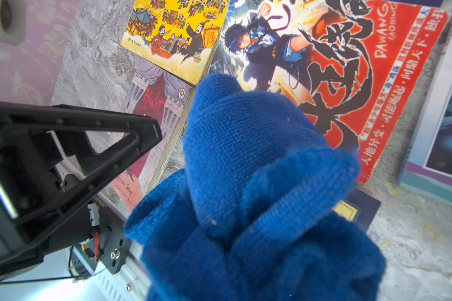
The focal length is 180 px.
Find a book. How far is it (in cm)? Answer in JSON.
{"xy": [332, 49], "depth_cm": 17.8}
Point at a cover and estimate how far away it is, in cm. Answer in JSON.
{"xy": [177, 16], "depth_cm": 26.9}
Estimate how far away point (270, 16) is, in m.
0.206
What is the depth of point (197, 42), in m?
0.248
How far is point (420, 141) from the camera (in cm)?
15.8
